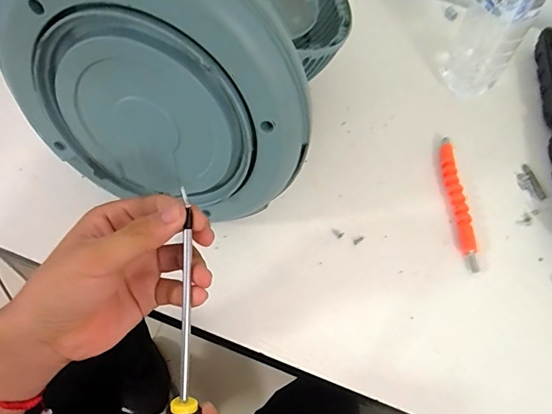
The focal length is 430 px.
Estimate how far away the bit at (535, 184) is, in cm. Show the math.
Edge pixels: (522, 164), (543, 200)
Actual span: about 4.7 cm
Span in the image = sqrt((543 - 522)^2 + (200 - 164)^2) = 42 px
Depth = focal length * actual span / span in the image = 430 * 4.7 / 42 = 48.1 cm
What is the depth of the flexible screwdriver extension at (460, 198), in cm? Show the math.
Edge pixels: (441, 141), (474, 272)
Actual span: about 14.7 cm
Span in the image = sqrt((474 - 441)^2 + (272 - 141)^2) = 135 px
Depth = focal length * actual span / span in the image = 430 * 14.7 / 135 = 46.8 cm
